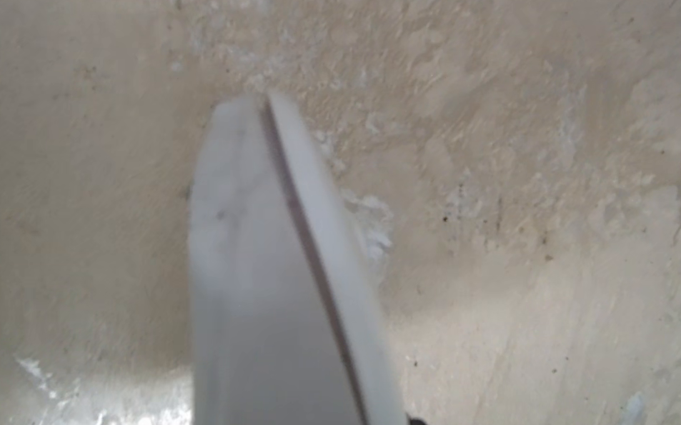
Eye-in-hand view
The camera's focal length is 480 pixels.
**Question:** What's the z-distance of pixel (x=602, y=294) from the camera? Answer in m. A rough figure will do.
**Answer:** 0.17

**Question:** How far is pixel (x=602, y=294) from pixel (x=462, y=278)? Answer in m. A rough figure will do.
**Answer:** 0.06

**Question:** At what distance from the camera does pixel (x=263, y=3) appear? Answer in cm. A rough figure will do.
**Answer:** 12

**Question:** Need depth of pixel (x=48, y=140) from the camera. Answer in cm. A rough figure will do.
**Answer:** 11

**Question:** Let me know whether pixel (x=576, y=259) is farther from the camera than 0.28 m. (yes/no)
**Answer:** No.

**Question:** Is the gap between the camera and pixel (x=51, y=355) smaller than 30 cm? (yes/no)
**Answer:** Yes.

